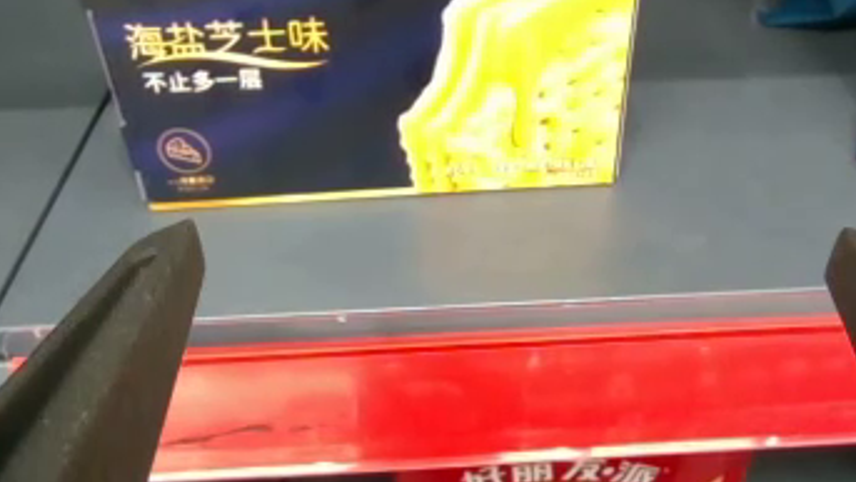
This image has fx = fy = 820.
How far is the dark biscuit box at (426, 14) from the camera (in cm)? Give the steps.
Actual size ≈ 16.9 cm
Edges: (96, 32), (636, 3)
Size in the image = √((636 − 96)² + (32 − 3)²) = 541 px
Depth = focal length × actual size ÷ size in the image = 820 × 16.9 ÷ 541 = 25.6 cm
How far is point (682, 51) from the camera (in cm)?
37.2
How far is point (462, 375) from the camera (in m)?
0.240
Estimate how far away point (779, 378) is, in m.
0.246
